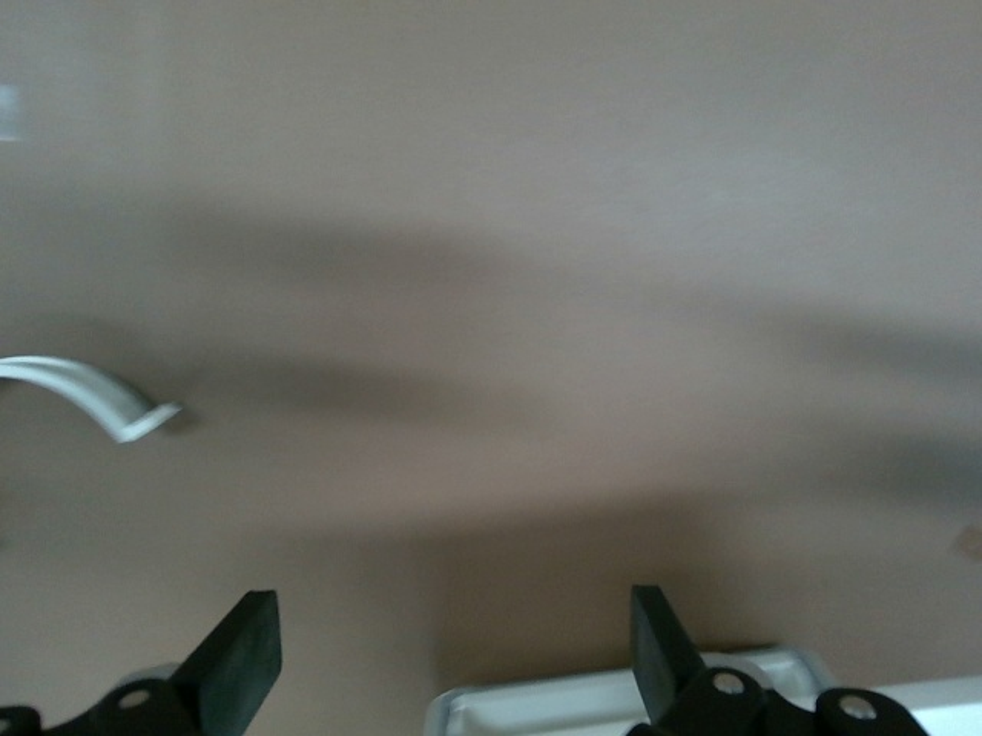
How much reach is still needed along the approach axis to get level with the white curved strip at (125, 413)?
0.209 meters.
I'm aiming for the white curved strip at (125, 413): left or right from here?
Left.
